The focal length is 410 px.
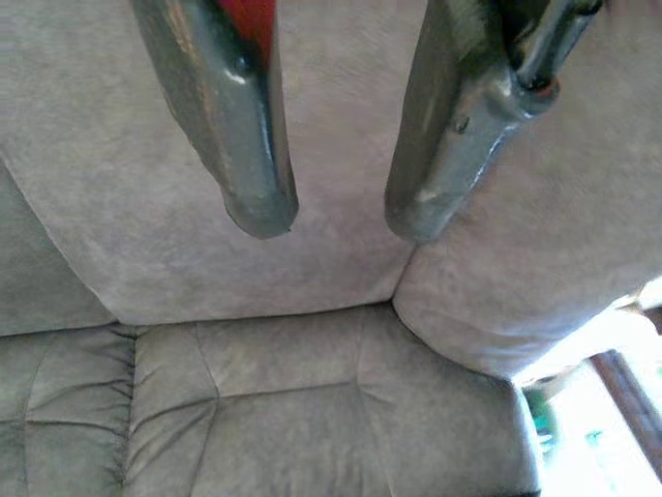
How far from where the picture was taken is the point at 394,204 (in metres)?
0.090

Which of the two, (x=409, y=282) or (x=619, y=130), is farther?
(x=409, y=282)

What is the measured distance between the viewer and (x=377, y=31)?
1.129 ft

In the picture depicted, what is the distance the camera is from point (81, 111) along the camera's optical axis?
1.148 feet

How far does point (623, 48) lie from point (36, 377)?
2.722 ft

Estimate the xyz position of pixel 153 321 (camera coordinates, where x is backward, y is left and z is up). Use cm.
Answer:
(-65.9, 29.5, -11.9)

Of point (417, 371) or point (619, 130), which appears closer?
point (619, 130)

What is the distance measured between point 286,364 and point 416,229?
1.977 ft

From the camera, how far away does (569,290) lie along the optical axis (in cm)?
46.7

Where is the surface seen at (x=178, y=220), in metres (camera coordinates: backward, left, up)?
(-0.448, 0.173, 0.031)

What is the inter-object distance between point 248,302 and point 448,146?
58.8 centimetres

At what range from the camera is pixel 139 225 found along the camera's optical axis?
449 mm

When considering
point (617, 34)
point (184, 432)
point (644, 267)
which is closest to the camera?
point (617, 34)

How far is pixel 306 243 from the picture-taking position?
1.688 feet

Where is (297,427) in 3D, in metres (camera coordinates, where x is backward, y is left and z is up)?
(-0.629, 0.058, -0.277)

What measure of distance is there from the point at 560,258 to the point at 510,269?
55mm

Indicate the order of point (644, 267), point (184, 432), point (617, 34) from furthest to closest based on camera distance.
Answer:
1. point (184, 432)
2. point (644, 267)
3. point (617, 34)

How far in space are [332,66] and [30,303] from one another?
1.768 ft

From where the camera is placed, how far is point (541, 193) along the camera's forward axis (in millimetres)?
383

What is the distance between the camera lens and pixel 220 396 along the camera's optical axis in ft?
2.121

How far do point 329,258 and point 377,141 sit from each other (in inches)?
7.63

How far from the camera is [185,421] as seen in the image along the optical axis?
635 mm

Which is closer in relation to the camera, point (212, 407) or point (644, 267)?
point (644, 267)
